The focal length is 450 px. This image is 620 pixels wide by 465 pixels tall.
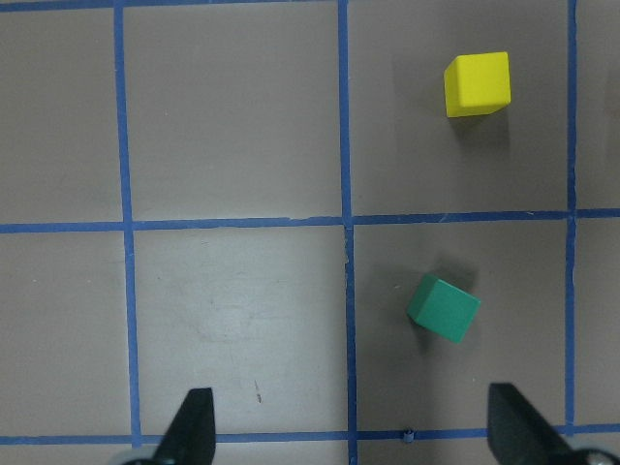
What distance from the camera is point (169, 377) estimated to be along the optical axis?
493 mm

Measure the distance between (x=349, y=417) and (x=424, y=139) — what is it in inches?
12.39

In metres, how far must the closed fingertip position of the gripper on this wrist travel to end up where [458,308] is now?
0.299

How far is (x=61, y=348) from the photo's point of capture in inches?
19.36

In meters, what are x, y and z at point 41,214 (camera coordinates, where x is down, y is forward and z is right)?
(-0.018, 0.484, -0.296)

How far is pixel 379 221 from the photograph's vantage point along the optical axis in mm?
485

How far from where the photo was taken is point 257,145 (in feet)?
1.577

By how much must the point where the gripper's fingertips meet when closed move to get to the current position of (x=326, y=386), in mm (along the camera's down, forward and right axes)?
(112, 334, 2)

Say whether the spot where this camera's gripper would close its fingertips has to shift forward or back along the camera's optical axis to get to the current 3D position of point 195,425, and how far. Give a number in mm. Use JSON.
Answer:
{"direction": "back", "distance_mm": 36}

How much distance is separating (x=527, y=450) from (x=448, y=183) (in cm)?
39.3

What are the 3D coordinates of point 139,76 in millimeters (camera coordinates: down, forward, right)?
(-166, 477, -187)

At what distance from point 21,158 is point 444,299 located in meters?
0.466

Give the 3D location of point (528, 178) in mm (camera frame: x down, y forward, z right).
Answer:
(-57, 485, 232)

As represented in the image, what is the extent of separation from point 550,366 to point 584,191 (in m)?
0.196

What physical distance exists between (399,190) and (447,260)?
9.2 cm

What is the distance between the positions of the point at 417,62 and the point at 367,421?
15.55 inches

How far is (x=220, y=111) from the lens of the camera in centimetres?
47.9

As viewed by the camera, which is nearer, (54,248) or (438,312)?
(438,312)

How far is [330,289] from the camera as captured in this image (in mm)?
489

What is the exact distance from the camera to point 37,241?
1.593 feet

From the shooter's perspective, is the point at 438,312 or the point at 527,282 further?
the point at 527,282

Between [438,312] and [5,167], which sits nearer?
[438,312]

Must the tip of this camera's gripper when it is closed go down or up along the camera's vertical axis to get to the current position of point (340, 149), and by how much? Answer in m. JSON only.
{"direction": "up", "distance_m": 0.146}

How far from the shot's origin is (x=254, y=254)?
1.597ft

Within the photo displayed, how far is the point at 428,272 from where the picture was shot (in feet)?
1.602
